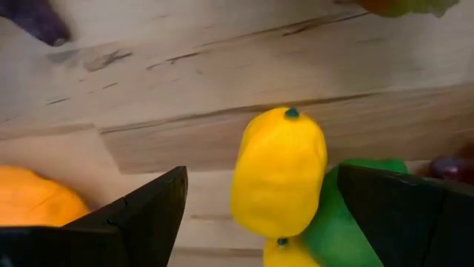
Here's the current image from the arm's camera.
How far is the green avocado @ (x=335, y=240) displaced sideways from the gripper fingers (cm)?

3.3 to the right

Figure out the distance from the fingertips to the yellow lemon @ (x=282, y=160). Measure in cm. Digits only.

1.4

